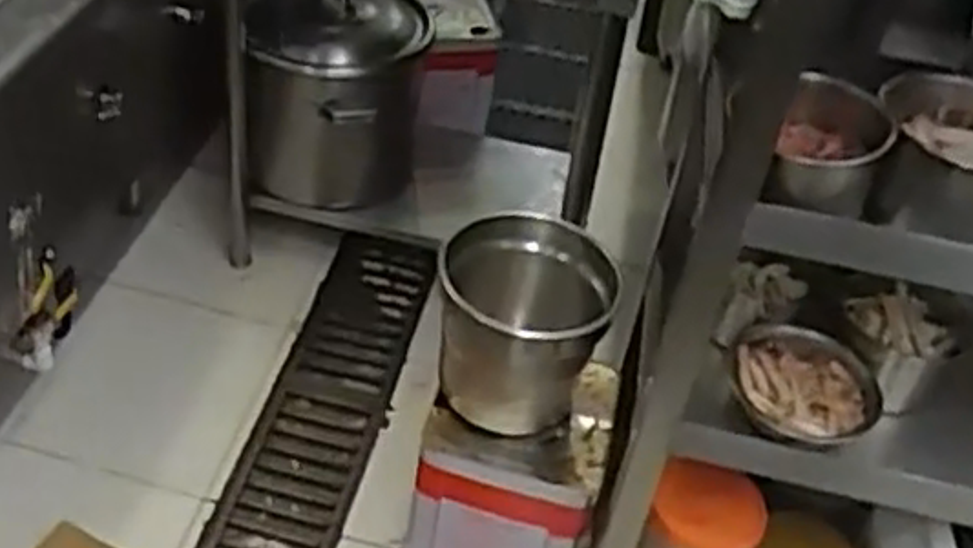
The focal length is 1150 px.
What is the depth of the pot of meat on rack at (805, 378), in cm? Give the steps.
Endpoints: (732, 388), (879, 388)
Real span ~ 16.9 cm
Span in the image = 879 - 732 = 147 px
Distance from the camera = focal length * real span / span in the image = 1150 * 16.9 / 147 = 132.2 cm
